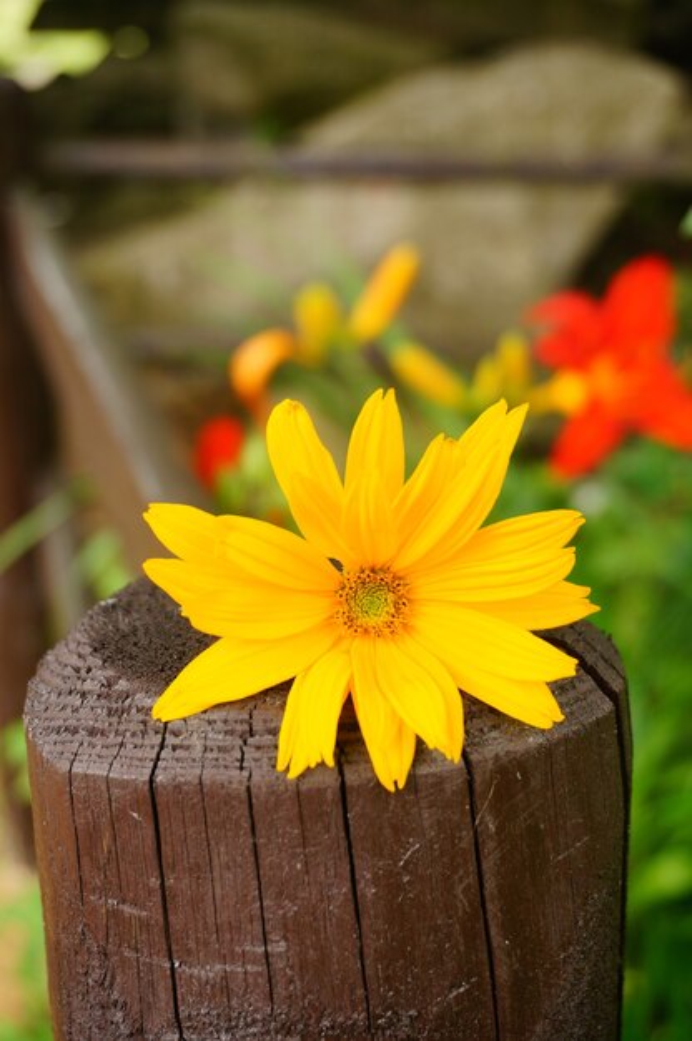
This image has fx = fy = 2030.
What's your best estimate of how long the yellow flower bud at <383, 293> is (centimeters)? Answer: 4.2 cm.
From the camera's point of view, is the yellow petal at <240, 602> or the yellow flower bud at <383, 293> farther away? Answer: The yellow flower bud.
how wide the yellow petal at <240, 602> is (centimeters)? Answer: 1.0 cm.
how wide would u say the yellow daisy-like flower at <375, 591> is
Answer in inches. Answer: 2.9 in.
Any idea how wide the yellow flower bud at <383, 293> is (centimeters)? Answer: 1.5 cm.
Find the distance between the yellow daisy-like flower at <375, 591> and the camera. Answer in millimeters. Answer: 372 mm.
